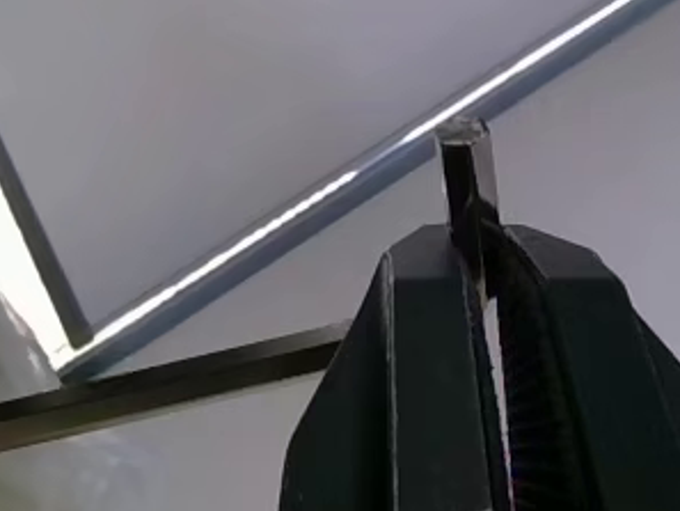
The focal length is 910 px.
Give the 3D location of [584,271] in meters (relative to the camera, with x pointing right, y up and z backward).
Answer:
(0.022, -0.001, -0.082)

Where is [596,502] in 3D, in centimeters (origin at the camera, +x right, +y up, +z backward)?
(1.8, -1.7, -6.4)

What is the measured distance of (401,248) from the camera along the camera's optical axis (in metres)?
0.092

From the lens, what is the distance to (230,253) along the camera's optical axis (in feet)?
2.850

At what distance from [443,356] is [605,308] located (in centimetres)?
1.5

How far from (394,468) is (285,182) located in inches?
32.29

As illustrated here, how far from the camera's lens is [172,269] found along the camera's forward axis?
2.889 feet

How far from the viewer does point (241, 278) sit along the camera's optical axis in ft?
2.861

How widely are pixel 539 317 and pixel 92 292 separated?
847 millimetres

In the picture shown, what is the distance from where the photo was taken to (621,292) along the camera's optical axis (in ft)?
0.261

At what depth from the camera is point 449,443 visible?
67 millimetres

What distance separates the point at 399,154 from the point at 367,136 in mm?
37

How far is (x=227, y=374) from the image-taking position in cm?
11.9

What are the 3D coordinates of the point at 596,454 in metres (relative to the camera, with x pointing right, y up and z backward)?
(0.019, -0.014, -0.066)

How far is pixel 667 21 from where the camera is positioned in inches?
33.05

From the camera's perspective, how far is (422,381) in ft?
0.233
